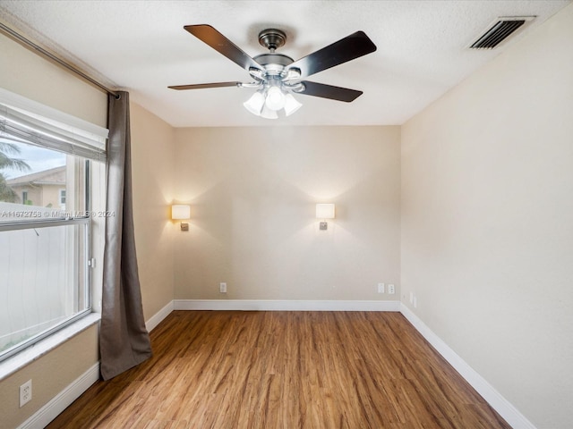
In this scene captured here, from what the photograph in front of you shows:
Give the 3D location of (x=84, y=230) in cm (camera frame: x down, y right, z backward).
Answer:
(13, -169, -230)

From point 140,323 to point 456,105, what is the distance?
348 cm

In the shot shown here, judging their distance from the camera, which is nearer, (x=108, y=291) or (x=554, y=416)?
(x=554, y=416)

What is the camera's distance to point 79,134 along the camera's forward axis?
6.93ft

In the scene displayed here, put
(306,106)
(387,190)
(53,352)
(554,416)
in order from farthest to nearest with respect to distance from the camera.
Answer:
(387,190)
(306,106)
(53,352)
(554,416)

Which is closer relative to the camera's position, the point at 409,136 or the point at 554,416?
the point at 554,416

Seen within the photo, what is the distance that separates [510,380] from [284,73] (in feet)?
8.06

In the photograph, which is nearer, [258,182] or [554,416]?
[554,416]

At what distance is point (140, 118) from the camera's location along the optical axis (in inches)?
114

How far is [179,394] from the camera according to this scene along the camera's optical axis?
209cm

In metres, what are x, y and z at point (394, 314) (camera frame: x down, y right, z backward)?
(1.30, 1.40, -3.56)

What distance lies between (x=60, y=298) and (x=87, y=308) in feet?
0.90

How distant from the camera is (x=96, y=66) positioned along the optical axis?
6.79ft

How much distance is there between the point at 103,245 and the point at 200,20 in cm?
193

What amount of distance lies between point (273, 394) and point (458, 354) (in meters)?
1.62

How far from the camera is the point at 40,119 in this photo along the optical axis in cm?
179

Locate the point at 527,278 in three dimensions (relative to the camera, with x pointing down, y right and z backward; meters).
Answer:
(0.39, 1.49, -1.69)

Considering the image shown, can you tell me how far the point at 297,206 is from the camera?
3680mm

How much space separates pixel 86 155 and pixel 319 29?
1951 millimetres

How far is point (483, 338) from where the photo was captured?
208cm

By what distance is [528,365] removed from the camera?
167 centimetres

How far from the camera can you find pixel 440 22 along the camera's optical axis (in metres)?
1.56

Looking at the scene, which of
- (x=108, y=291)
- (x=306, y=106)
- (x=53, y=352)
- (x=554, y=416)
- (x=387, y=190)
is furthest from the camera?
(x=387, y=190)
